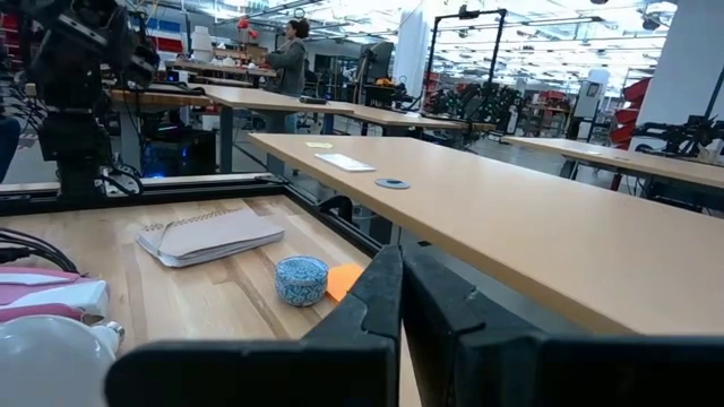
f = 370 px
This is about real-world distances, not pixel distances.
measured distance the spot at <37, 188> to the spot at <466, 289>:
81.3 centimetres
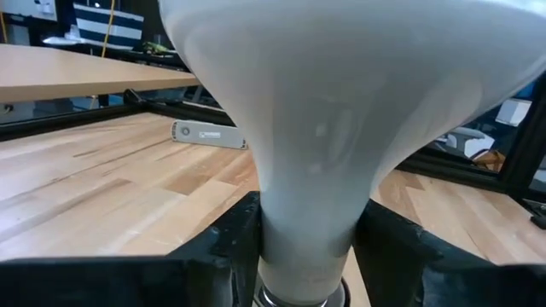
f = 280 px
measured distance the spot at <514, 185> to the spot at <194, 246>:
54.8 centimetres
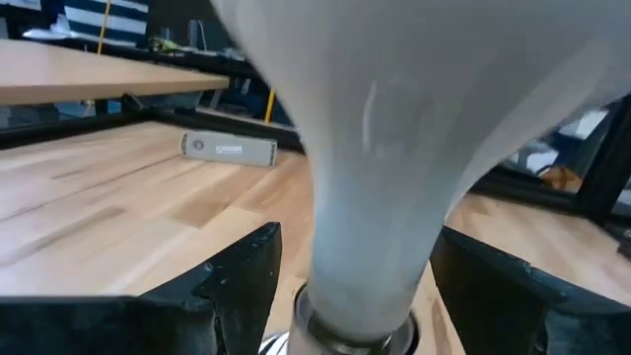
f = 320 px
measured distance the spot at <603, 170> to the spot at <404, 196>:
48.8 centimetres
